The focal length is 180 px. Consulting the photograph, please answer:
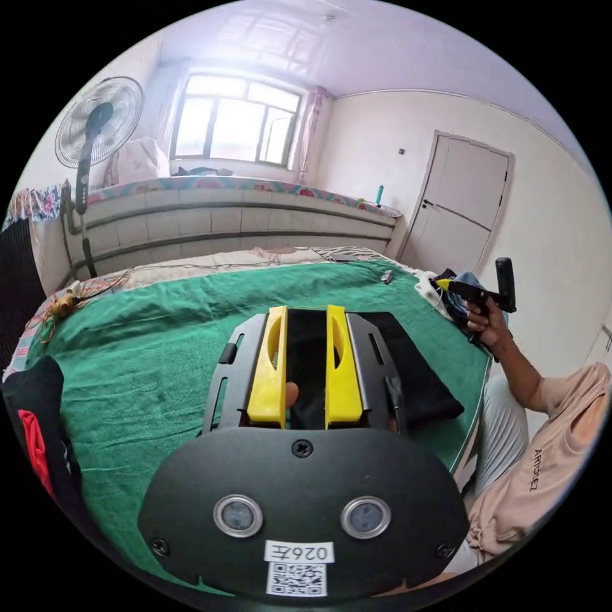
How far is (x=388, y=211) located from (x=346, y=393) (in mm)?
2900

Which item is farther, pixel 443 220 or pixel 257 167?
pixel 257 167

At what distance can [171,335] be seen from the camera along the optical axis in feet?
1.186

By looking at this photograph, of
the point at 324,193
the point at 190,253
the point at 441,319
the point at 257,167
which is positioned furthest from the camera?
the point at 257,167

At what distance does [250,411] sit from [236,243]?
1.565 metres

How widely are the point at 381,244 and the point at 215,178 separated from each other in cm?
246.3

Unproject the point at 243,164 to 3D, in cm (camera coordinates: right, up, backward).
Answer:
(-120.9, 273.5, -254.5)

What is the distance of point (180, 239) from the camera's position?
1.081 metres

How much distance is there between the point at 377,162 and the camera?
2296mm

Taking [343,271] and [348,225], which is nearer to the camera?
[343,271]

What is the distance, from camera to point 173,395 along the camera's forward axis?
0.251 metres

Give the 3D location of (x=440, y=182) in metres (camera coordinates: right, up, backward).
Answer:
(1.867, 1.825, -1.718)

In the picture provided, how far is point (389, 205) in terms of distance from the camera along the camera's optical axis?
2.455m

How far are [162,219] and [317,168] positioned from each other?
3600 mm

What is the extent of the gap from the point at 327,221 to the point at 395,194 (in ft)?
5.126

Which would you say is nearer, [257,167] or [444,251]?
[444,251]

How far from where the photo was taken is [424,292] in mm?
787

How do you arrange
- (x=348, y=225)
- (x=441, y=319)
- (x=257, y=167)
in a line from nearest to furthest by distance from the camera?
(x=441, y=319), (x=348, y=225), (x=257, y=167)

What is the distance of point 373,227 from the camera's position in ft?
7.433

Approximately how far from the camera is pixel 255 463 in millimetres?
42

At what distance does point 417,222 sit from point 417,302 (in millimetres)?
2262

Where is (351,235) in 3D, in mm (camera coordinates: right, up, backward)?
(553, 971, -2131)

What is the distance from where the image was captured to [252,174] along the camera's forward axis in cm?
268.9
